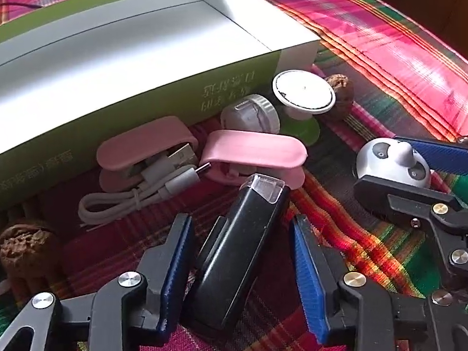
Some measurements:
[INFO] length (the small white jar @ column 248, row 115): 27 millimeters.
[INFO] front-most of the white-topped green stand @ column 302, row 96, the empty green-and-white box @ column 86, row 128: The empty green-and-white box.
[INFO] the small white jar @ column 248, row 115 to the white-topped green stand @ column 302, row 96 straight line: 29 millimeters.
